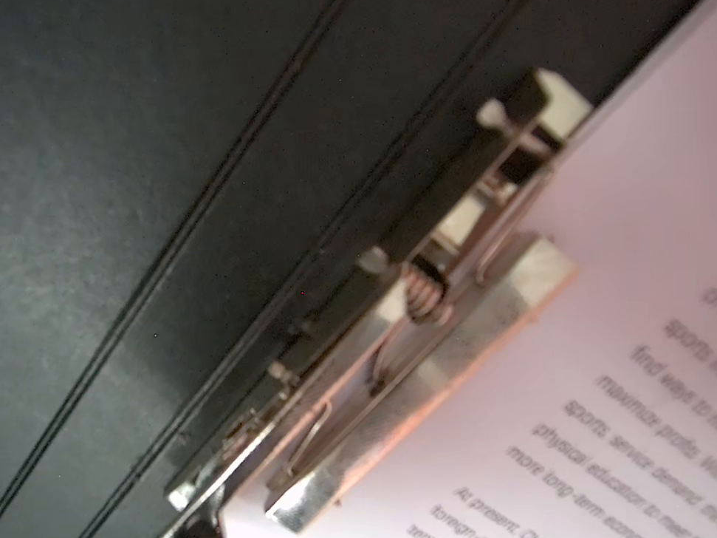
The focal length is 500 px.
Query: Depth ordering question: the spot at x=37, y=516 in front of the spot at x=587, y=508 relative to the camera? Reply YES or NO.
Result: YES
Query: What's the as-the-crow-flies distance from the spot at x=199, y=345 to the raised metal spine clip at x=413, y=340?
Result: 3.7 cm
Query: Looking at this photo, is the raised metal spine clip at x=413, y=340 or the spot at x=43, y=211 farther from where the picture was taken?
Result: the raised metal spine clip at x=413, y=340
